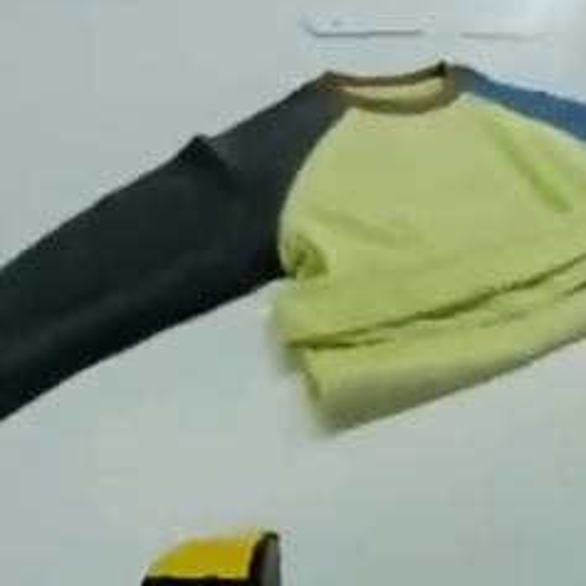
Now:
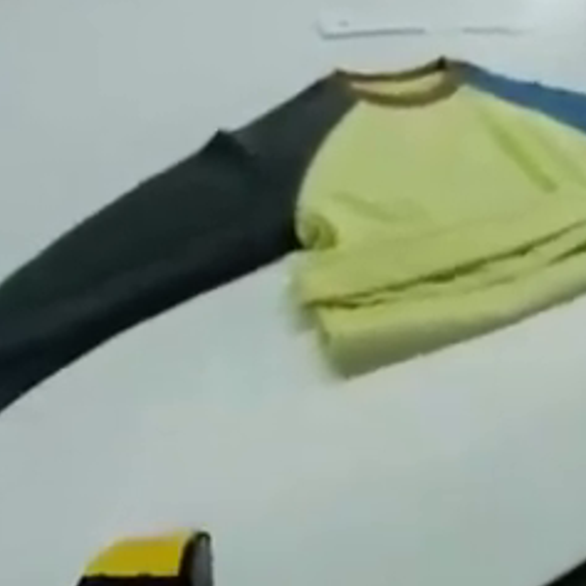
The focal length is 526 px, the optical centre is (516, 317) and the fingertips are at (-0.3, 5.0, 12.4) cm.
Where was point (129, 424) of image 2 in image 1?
[90, 480]
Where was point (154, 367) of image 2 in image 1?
[121, 408]
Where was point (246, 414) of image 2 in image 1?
[221, 473]
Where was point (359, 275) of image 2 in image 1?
[351, 309]
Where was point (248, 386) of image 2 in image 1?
[223, 440]
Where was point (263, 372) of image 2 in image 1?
[243, 420]
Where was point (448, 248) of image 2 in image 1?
[451, 278]
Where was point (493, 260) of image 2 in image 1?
[501, 293]
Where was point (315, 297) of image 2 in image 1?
[301, 335]
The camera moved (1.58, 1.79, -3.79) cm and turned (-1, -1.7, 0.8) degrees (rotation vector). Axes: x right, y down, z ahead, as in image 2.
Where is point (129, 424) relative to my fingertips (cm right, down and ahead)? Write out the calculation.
Same point in image 1: (90, 480)
Lens distortion: too large to triangulate
Depth ≈ 22.1 cm
Right of the camera ≈ -20.7 cm
Down from the camera ≈ 5.7 cm
From the fingertips = (right, down, depth) - fingertips = (-20.7, 5.7, 22.1) - (-0.3, 5.0, 12.4) = (-20.4, 0.7, 9.7) cm
Between the fingers? no
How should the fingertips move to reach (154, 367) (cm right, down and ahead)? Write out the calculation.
Same point in image 1: (121, 408)
Lens distortion: too large to triangulate
Depth ≈ 24.5 cm
Right of the camera ≈ -20.5 cm
Down from the camera ≈ 2.8 cm
From the fingertips = (right, down, depth) - fingertips = (-20.5, 2.8, 24.5) - (-0.3, 5.0, 12.4) = (-20.2, -2.2, 12.1) cm
Between the fingers? no
